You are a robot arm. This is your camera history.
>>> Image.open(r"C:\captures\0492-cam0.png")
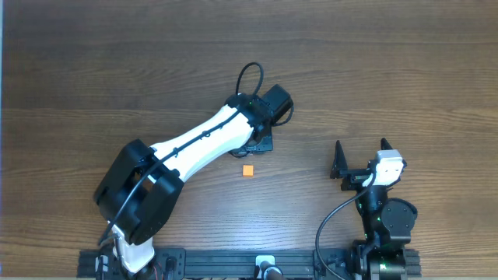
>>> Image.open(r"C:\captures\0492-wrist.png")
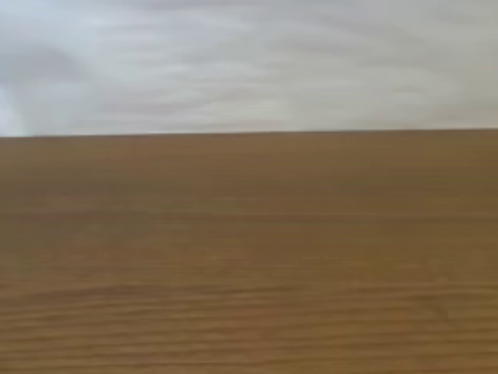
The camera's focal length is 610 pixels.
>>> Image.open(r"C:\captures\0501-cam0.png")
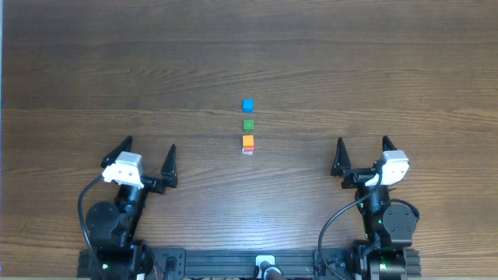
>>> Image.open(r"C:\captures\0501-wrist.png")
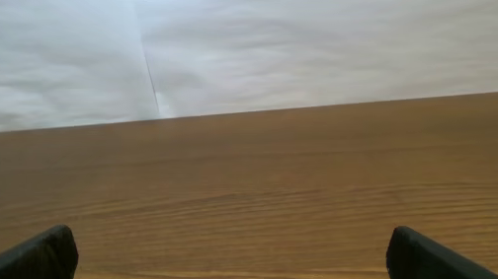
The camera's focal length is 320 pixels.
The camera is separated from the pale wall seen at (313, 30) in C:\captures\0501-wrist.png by 57 cm.
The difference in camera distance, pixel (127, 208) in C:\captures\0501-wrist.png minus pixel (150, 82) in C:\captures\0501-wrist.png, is -21 cm.
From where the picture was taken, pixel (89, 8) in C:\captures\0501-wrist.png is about 56 cm away.
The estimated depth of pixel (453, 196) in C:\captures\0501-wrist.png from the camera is 38 cm.
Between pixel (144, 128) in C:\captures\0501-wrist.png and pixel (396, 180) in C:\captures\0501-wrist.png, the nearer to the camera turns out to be pixel (396, 180) in C:\captures\0501-wrist.png.
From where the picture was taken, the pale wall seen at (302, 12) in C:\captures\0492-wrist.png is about 59 cm away.
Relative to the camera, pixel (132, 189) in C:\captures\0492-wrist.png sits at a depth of 53 cm.
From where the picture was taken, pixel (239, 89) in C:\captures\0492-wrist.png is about 62 cm away.
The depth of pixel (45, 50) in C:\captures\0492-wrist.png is 59 cm.
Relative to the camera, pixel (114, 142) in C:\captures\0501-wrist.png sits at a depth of 59 cm.
